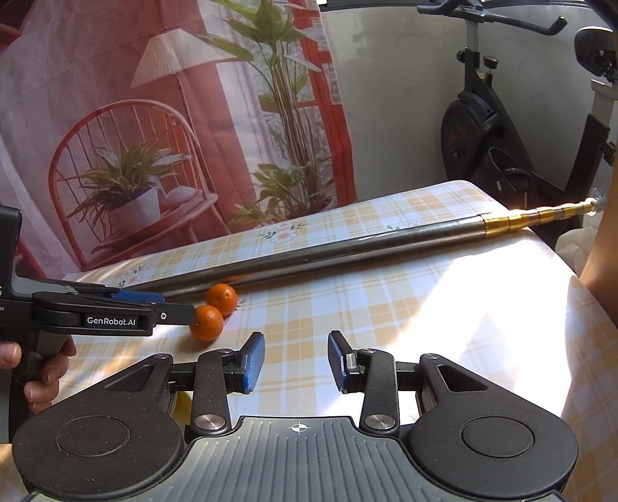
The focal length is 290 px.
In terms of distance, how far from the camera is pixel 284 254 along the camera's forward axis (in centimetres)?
33.2

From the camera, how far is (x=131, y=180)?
1.987ft

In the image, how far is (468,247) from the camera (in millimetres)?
300

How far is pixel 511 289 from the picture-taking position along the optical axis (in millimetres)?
237

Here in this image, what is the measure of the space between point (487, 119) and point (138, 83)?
1036 mm

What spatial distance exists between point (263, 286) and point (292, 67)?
70.9 cm

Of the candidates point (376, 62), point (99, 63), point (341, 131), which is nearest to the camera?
point (99, 63)

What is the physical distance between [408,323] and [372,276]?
0.250ft

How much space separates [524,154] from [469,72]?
0.373m

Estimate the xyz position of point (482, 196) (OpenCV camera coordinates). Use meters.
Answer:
(0.301, -0.119, 0.386)

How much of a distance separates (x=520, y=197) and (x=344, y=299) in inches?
22.67

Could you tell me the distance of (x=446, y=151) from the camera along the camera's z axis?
3.562 feet

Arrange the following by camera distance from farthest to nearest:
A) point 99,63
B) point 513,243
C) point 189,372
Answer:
1. point 99,63
2. point 513,243
3. point 189,372

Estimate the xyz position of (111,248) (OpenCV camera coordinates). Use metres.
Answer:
(-0.487, -0.058, 0.648)

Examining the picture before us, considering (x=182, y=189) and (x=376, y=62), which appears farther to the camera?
(x=376, y=62)

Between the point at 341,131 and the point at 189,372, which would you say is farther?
the point at 341,131

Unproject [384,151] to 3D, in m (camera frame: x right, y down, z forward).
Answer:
(0.415, -0.563, 1.247)

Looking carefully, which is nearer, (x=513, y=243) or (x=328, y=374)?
(x=328, y=374)

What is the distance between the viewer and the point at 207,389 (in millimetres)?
72

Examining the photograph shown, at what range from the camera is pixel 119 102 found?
0.498 meters

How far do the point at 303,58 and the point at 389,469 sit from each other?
939 millimetres

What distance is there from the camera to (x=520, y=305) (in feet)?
0.716

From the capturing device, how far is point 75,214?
0.552 m
